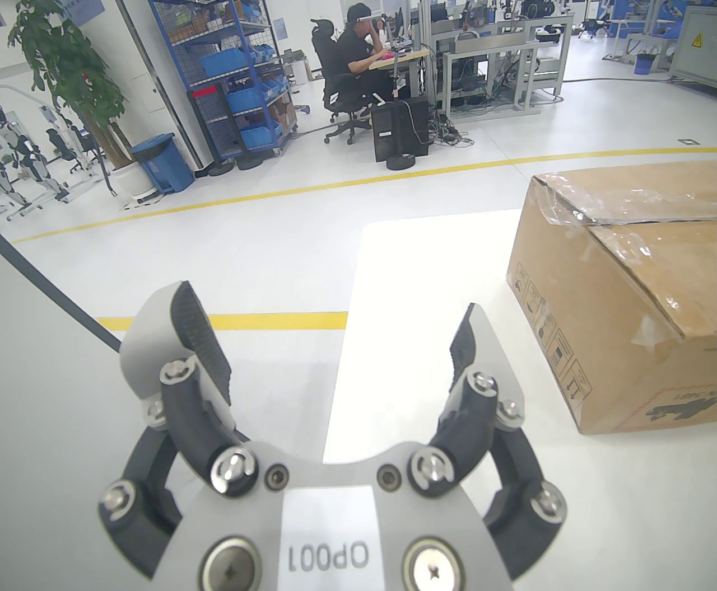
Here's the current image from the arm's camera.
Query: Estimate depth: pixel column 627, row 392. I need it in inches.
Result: 7.6 in
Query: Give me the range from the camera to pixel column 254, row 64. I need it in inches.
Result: 109.1 in
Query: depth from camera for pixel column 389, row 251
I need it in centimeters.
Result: 52.5 cm
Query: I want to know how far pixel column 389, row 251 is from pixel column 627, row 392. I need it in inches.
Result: 15.4 in
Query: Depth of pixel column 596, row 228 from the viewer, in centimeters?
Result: 21.6 cm
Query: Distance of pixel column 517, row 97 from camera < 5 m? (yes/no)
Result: Yes
